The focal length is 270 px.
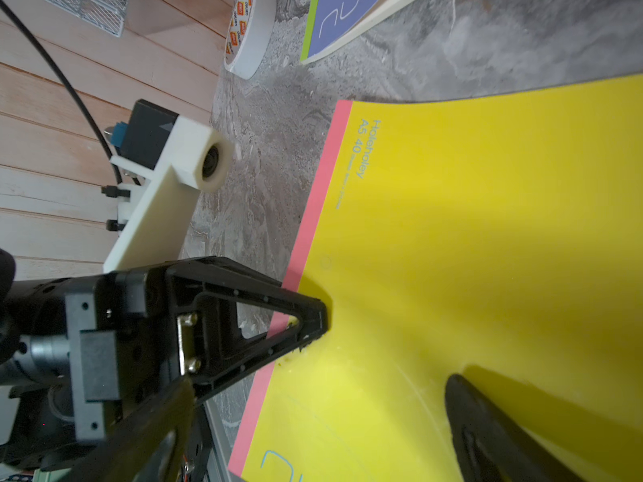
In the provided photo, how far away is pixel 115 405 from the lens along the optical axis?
0.10m

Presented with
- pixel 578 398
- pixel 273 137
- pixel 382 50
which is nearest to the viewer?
pixel 578 398

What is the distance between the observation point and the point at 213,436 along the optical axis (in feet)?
0.87

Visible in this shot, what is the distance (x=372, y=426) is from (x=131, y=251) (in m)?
0.13

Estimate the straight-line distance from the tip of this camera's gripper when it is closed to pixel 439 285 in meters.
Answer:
0.06

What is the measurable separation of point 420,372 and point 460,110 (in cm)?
9.9

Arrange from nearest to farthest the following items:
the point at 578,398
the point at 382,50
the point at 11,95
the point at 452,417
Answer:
the point at 578,398, the point at 452,417, the point at 382,50, the point at 11,95

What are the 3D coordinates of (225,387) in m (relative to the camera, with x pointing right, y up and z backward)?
(-0.044, -0.063, -0.125)

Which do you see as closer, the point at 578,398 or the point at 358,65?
the point at 578,398

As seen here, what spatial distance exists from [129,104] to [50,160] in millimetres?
148

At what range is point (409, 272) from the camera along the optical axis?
0.377 feet

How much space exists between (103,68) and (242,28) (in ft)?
0.99

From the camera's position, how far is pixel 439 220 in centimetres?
10.7

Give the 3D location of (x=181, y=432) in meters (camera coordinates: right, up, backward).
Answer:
(-0.044, -0.056, -0.086)

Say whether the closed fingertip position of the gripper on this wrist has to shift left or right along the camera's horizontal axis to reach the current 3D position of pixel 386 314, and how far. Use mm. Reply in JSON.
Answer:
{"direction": "right", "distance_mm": 28}

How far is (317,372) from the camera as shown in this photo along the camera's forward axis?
14.6 cm

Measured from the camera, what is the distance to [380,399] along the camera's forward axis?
118mm

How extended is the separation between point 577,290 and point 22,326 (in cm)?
21.5

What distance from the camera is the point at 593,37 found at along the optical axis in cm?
8.0

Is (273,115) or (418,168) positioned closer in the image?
(418,168)

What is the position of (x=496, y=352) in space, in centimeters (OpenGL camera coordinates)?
(5.7, -3.4, -8.7)

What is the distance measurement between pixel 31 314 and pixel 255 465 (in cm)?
14.1

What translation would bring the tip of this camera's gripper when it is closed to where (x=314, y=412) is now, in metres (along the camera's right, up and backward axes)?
(-0.005, -0.036, -0.049)

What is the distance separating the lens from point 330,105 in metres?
0.18

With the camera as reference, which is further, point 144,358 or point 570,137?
point 144,358

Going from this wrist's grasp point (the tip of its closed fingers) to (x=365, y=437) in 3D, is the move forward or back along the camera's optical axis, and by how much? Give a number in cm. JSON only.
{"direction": "forward", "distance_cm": 2.6}

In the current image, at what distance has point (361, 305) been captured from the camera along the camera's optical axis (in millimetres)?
131
